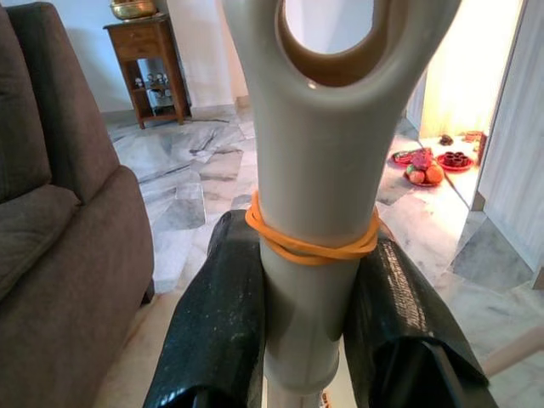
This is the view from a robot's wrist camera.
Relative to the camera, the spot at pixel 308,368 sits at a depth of 0.088 m.
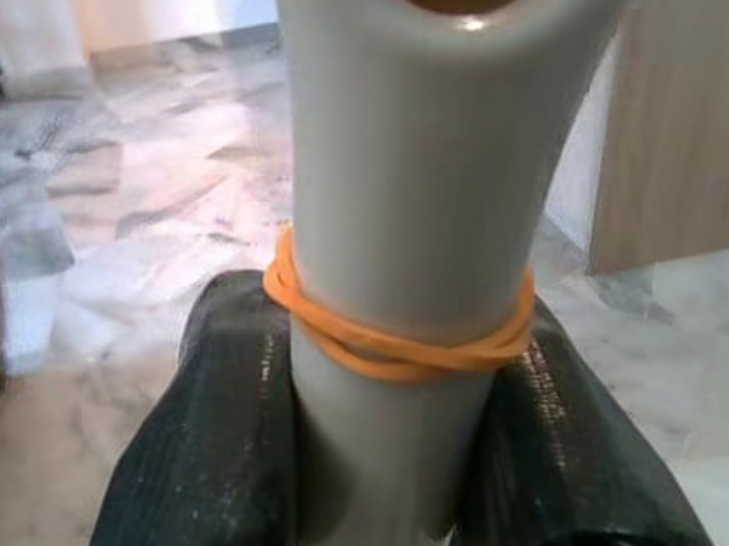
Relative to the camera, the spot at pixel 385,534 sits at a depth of 0.079 m.
